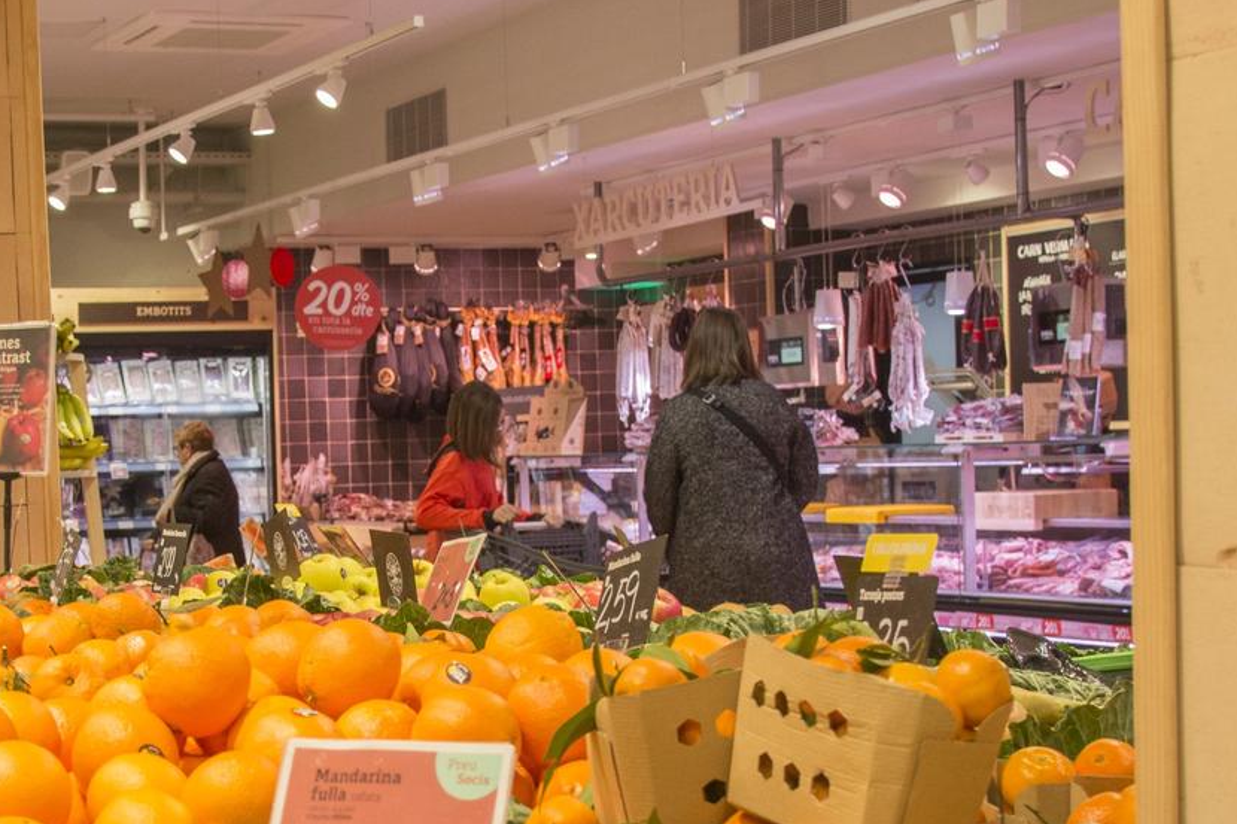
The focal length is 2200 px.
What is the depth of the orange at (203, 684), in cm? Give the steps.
Endpoints: (198, 628), (198, 739)
True size ≈ 13.2 cm
Apparent size = 739 − 628 = 111 px
Distance = focal length × true size / apparent size = 2200 × 13.2 / 111 = 261.6 cm
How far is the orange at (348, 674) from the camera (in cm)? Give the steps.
Endpoints: (297, 668), (400, 668)
True size ≈ 13.1 cm
Apparent size = 400 − 297 = 103 px
Distance = focal length × true size / apparent size = 2200 × 13.1 / 103 = 279.8 cm
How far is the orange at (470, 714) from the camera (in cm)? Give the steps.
Endpoints: (411, 728), (519, 733)
True size ≈ 12.2 cm
Apparent size = √((519 − 411)² + (733 − 728)²) = 108 px
Distance = focal length × true size / apparent size = 2200 × 12.2 / 108 = 248.5 cm
